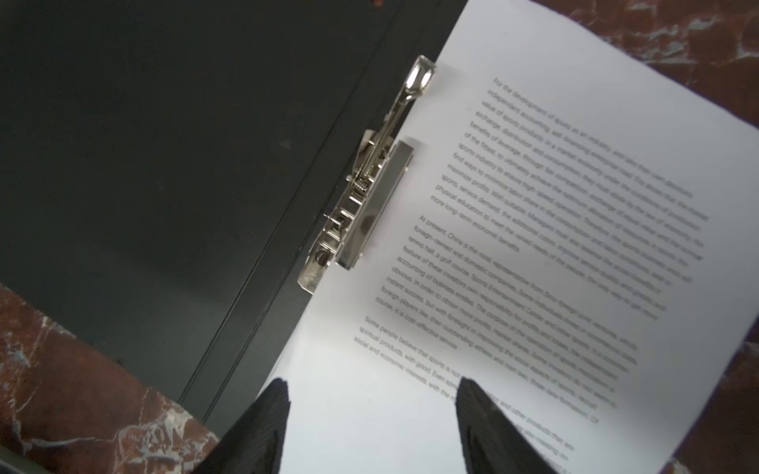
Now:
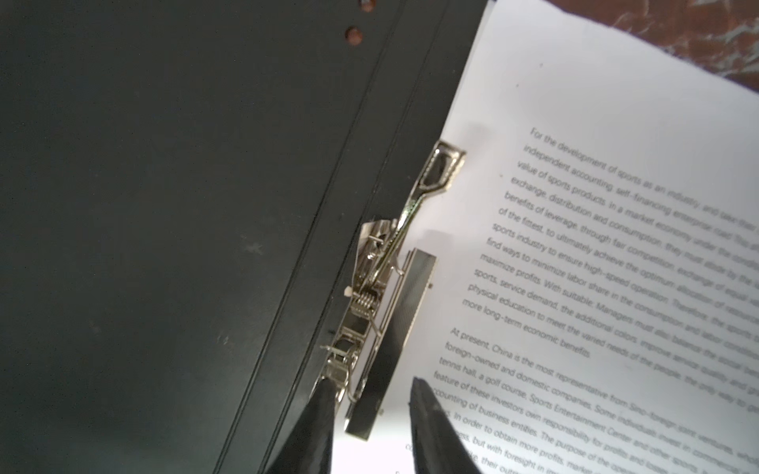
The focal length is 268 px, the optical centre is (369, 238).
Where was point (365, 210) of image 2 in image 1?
[368, 126]
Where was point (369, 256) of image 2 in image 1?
[367, 154]
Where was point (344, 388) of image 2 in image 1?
[337, 251]
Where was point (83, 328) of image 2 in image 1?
[155, 186]
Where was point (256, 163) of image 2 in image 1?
[295, 82]
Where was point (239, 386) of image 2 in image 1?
[261, 243]
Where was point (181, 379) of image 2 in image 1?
[220, 232]
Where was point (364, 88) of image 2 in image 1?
[378, 38]
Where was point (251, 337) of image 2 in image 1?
[274, 208]
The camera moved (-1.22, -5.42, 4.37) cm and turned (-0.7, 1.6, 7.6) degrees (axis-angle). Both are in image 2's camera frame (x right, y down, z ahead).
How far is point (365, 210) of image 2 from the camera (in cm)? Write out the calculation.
In image 1: (368, 126)
Lens distortion: small
Without the rotation = (368, 126) rotated by (0.7, -1.6, -7.6) degrees = (345, 124)
Disparity in y = 124 - 210 = -86 px
Pixels from centre = 124 - 238 = -114 px
Depth = (focal length * move down - pixels from centre * move ahead) / disparity = (268 * (-5.42) - (-114) * 4.37) / (-86) = (-1452.56 - (-498.18)) / (-86) = -954.38 / (-86) = 11.1 cm
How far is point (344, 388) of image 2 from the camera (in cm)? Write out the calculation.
In image 1: (337, 251)
Lens distortion: small, but non-square pixels can throw off triangulation
Estimated depth: about 12.0 cm
